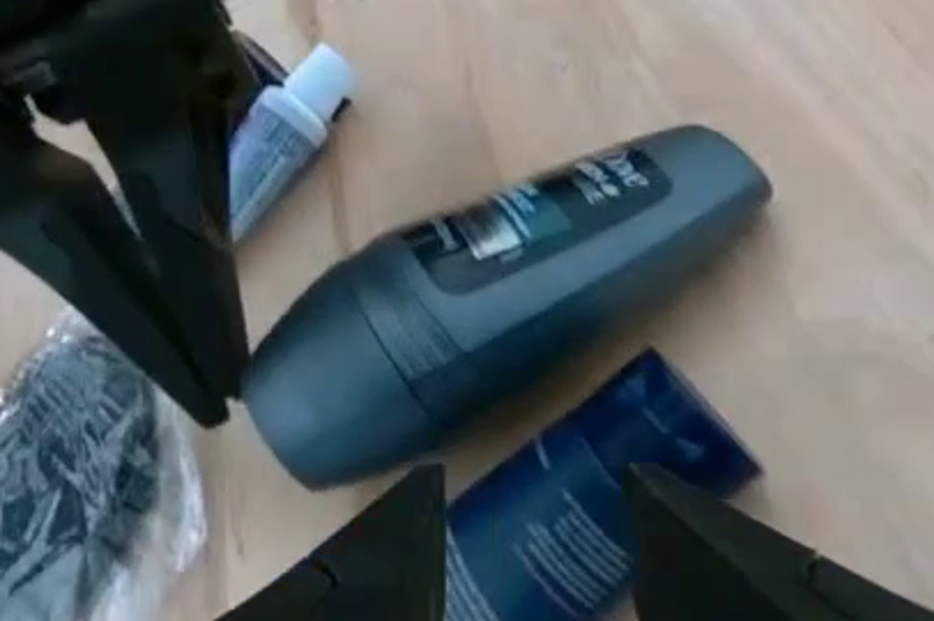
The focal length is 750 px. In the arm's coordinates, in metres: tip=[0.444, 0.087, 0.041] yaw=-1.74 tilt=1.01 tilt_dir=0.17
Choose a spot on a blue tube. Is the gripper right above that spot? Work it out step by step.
Blue tube: pixel (560, 525)
Going straight down, the gripper lands at: (576, 528)
Offset right in the picture ≈ -0.003 m
Offset up in the picture ≈ 0.001 m
Picture right, in the arm's axes = (cos(yaw), sin(yaw)) = (cos(-1.74), sin(-1.74)) = (-0.168, -0.986)
Picture up, in the arm's axes = (-sin(yaw), cos(yaw)) = (0.986, -0.168)
Move = offset right × picture right + offset up × picture up = -0.003 × (-0.168, -0.986) + 0.001 × (0.986, -0.168) = (0.001, 0.003) m
Target = tip + move = (0.444, 0.087) + (0.001, 0.003) = (0.445, 0.090) m
Distance to move = √(0.001² + 0.003²) = 0.003 m
Lined up (within 0.02 m)? 0.003 < 0.02, so yes
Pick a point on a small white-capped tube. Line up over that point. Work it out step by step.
Small white-capped tube: pixel (284, 132)
Going straight down, the gripper lands at: (576, 528)
Offset right in the picture ≈ -0.082 m
Offset up in the picture ≈ 0.139 m
Picture right, in the arm's axes = (cos(yaw), sin(yaw)) = (cos(-1.74), sin(-1.74)) = (-0.168, -0.986)
Picture up, in the arm's axes = (-sin(yaw), cos(yaw)) = (0.986, -0.168)
Move = offset right × picture right + offset up × picture up = -0.082 × (-0.168, -0.986) + 0.139 × (0.986, -0.168) = (0.151, 0.058) m
Target = tip + move = (0.444, 0.087) + (0.151, 0.058) = (0.595, 0.145) m
Distance to move = √(0.151² + 0.058²) = 0.162 m
Already lined up (within 0.02 m)? 0.162 ≥ 0.02, so no
